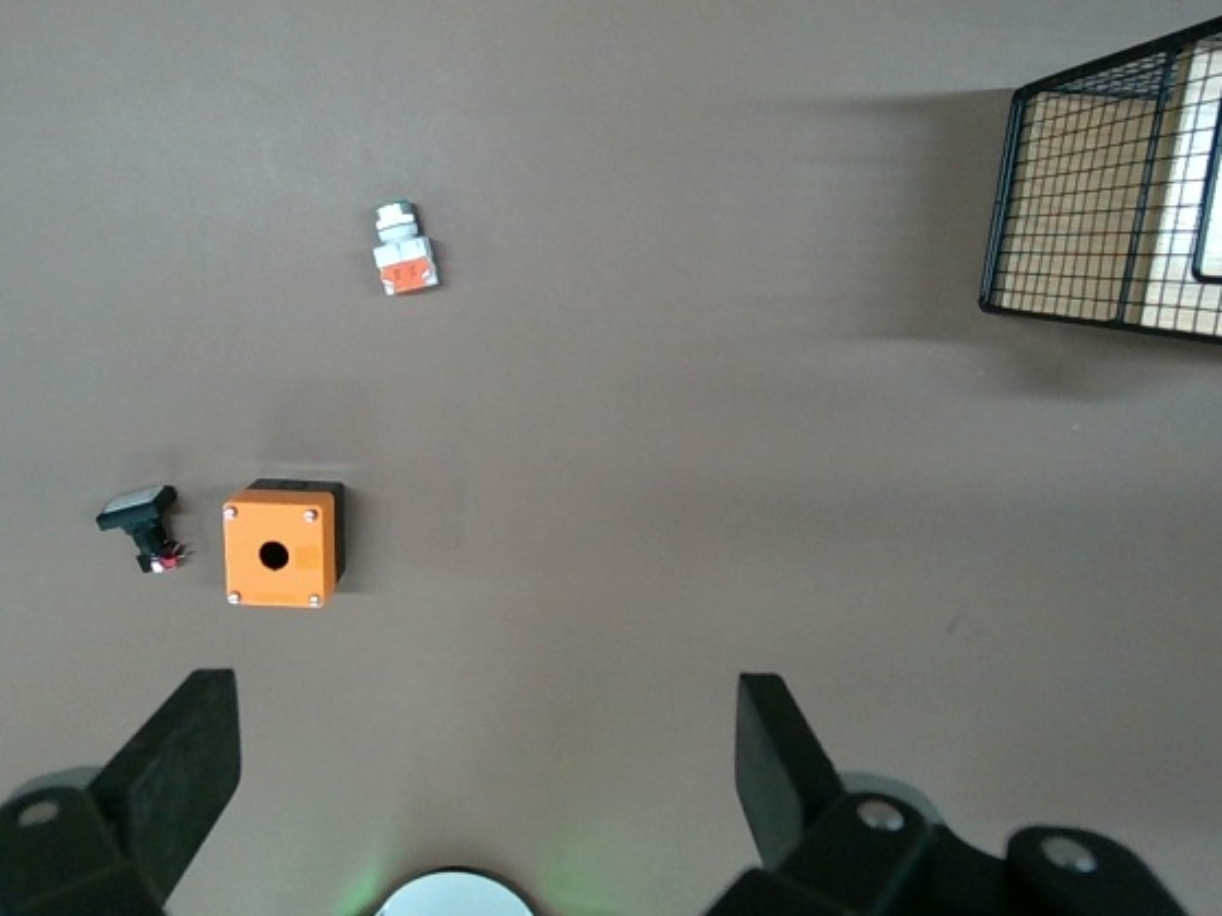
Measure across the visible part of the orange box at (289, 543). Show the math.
True size: about 8.3 cm
Edges: (224, 543), (342, 543)
Size in pixels = 342 - 224 = 118 px
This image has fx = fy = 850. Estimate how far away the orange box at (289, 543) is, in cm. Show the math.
Depth = focal length * true size / size in pixels = 850 * 8.3 / 118 = 59.8 cm
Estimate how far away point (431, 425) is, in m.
0.647
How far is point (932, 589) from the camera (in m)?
0.660
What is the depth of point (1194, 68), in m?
0.439
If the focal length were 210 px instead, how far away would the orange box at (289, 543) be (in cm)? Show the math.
Depth = focal length * true size / size in pixels = 210 * 8.3 / 118 = 14.8 cm
